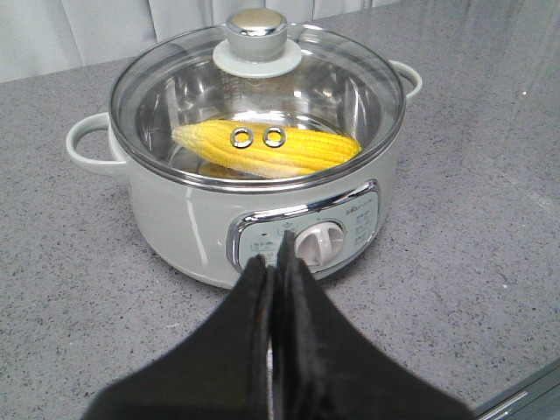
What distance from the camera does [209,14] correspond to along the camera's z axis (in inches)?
27.32

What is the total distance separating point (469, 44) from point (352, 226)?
1.788ft

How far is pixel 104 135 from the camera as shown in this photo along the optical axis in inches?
21.06

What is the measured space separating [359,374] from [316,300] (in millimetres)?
30

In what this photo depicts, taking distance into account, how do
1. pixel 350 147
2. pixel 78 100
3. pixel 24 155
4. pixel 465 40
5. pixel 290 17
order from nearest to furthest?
pixel 350 147, pixel 24 155, pixel 78 100, pixel 465 40, pixel 290 17

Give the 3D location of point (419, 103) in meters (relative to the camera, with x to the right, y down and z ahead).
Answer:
(0.189, -0.118, 0.586)

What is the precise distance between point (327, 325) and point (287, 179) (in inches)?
7.72

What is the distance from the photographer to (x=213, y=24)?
70.9cm

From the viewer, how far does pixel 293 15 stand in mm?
772

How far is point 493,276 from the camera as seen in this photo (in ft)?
1.262

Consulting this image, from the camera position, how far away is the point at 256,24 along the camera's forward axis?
1.020ft

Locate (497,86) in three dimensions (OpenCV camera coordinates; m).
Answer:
(0.308, -0.149, 0.616)

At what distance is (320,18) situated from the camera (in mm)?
797

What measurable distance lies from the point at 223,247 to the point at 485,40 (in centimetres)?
63.2

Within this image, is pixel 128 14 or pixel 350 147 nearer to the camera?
pixel 350 147

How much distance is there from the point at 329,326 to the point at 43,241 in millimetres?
410

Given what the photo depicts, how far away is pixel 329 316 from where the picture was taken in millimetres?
87

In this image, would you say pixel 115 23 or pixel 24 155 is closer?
pixel 24 155

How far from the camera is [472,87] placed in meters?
0.613

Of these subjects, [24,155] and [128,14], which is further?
[128,14]

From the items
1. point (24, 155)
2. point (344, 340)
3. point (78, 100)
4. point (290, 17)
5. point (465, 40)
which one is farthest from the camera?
point (290, 17)

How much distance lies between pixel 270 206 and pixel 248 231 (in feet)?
0.080

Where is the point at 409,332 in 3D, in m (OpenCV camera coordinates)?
(0.104, 0.114, 0.348)
